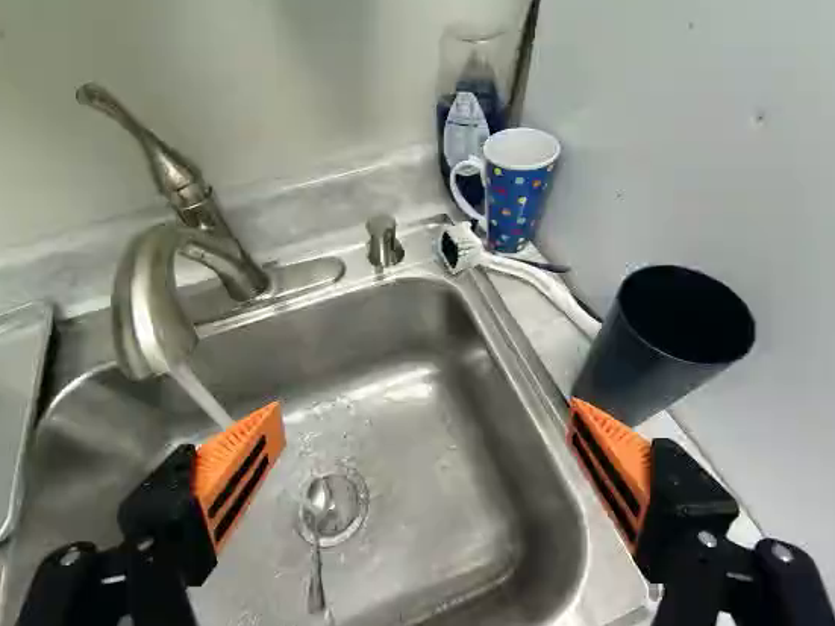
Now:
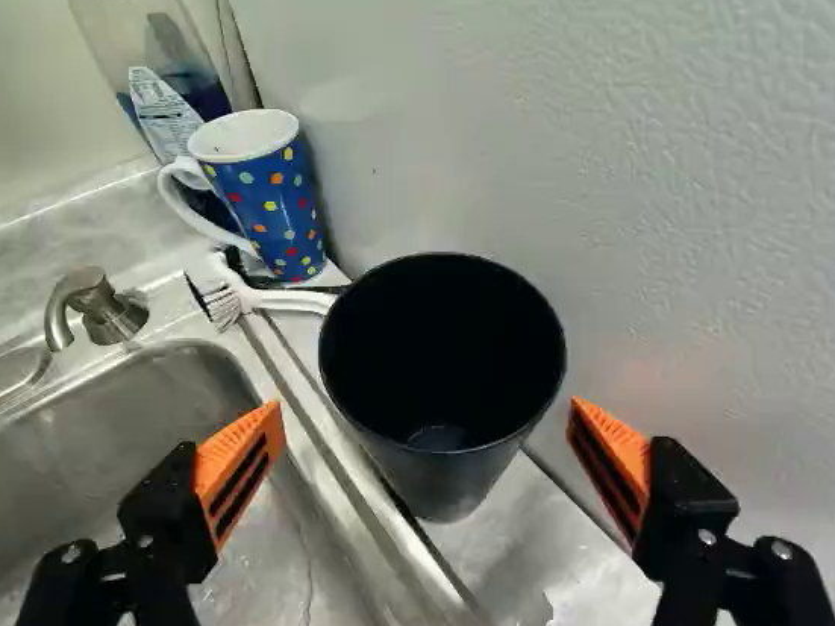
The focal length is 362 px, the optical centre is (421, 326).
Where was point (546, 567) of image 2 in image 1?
hidden
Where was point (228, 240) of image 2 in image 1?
[472, 214]
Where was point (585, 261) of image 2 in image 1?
[773, 294]
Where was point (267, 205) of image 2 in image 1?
[520, 199]
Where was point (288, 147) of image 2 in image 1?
[551, 164]
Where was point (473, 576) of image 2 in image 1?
hidden
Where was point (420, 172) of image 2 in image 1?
[665, 211]
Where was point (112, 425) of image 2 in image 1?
[367, 319]
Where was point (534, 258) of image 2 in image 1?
[736, 284]
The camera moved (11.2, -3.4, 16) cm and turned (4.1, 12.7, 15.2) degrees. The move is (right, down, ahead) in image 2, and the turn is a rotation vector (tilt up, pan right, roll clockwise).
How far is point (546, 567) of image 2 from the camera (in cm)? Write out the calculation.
In image 1: hidden, so can't triangulate
Depth ~ 22.8 cm
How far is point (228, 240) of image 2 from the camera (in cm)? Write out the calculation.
In image 1: (472, 214)
Lens distortion: small
Corrected for the turn = (472, 214) rotated by (-4.1, -12.7, -15.2) degrees = (365, 243)
Parallax in x = 365 - 228 = 137 px
Pixels from centre = 365 - 421 = -56 px
Depth = (focal length * move right - pixels from centre * move ahead) / parallax = (362 * 11.2 - (-56) * 16) / 137 = (4054.4 - (-896)) / 137 = 4950.4 / 137 = 36.1 cm
